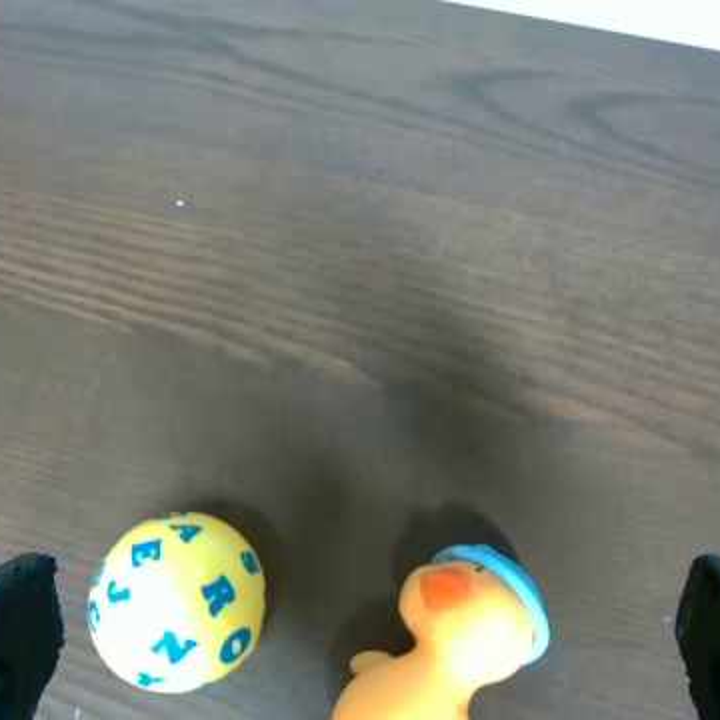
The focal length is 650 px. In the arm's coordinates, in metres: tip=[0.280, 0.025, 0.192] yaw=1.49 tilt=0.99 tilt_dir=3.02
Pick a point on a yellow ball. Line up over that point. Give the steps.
Yellow ball: at (181, 583)
Going straight down, the gripper lands at: (328, 691)
Offset right in the picture ~ -0.054 m
Offset up in the picture ~ 0.030 m
Picture right, in the arm's axes = (cos(yaw), sin(yaw)) = (cos(1.49), sin(1.49)) = (0.081, 0.997)
Picture up, in the arm's axes = (-sin(yaw), cos(yaw)) = (-0.997, 0.081)
Move = offset right * picture right + offset up * picture up = -0.054 * (0.081, 0.997) + 0.030 * (-0.997, 0.081) = (-0.034, -0.051) m
Target = tip + move = (0.280, 0.025) + (-0.034, -0.051) = (0.246, -0.026) m
Distance to move = sqrt((-0.034)**2 + (-0.051)**2) = 0.061 m
Lined up to begin with (within 0.02 m)? 0.061 >= 0.02, so no
